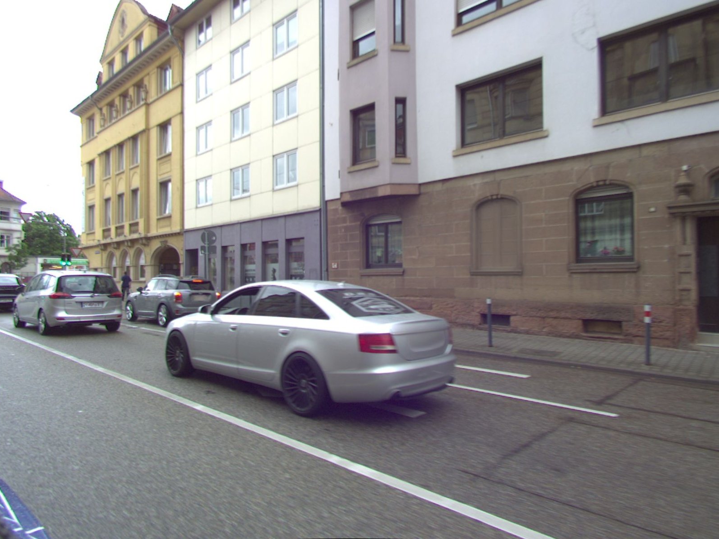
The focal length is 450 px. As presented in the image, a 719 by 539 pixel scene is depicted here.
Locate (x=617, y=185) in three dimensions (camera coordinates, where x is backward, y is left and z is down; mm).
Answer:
(-9990, -5696, -1809)

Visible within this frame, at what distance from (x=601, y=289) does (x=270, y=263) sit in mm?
12574

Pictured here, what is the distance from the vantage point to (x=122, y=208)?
2892 centimetres

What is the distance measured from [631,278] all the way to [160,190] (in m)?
23.5

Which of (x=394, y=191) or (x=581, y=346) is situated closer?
(x=581, y=346)

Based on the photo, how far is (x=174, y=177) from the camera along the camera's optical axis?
23.7m

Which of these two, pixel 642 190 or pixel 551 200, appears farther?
pixel 551 200

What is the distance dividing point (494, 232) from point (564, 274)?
2.44m

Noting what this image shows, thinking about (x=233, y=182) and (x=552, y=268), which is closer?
(x=552, y=268)

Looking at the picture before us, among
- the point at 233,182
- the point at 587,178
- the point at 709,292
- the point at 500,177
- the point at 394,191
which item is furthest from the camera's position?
the point at 233,182

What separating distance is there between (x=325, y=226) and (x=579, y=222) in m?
8.25

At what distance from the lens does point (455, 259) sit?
12.4m

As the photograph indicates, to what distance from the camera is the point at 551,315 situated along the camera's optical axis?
34.9 feet

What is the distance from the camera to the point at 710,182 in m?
8.76

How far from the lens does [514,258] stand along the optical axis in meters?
11.7

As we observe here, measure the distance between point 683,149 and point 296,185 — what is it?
11.9 m

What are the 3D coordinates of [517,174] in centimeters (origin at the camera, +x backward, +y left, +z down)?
(-1125, -395, -232)

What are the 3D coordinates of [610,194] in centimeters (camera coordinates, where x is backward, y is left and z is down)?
(-1011, -562, -164)

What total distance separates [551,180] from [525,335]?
12.0 feet

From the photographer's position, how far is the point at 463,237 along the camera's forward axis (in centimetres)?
1224

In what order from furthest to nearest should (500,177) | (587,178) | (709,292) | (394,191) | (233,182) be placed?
(233,182) > (394,191) > (500,177) > (587,178) > (709,292)

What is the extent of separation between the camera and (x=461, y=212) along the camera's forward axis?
12320mm

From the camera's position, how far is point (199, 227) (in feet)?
72.0
